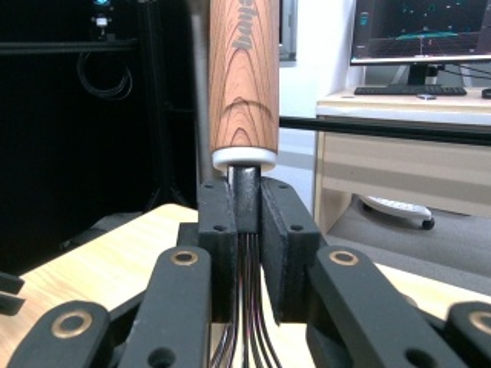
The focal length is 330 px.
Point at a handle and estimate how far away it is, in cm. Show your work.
Pixel: (243, 75)
Edges: (210, 85), (276, 85)
Apparent size = 276 - 210 = 66 px
True size ≈ 2.3 cm
Distance from the camera = focal length · true size / apparent size = 330 · 2.3 / 66 = 11.5 cm
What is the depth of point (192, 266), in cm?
6.9
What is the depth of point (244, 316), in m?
0.09
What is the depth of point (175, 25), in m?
1.47
